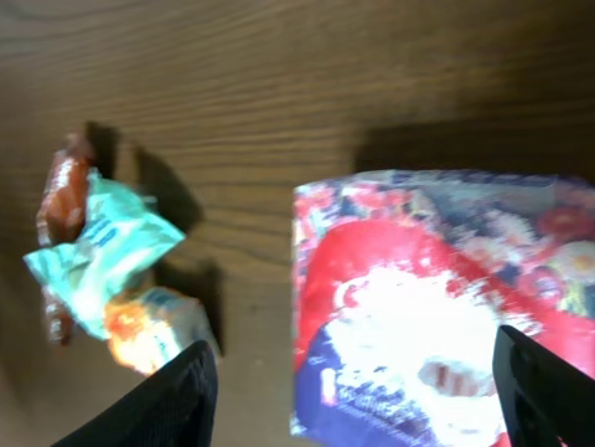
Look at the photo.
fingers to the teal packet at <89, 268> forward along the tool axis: 15.6 cm
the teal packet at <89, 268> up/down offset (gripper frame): Down 6.8 cm
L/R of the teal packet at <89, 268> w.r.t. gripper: Left
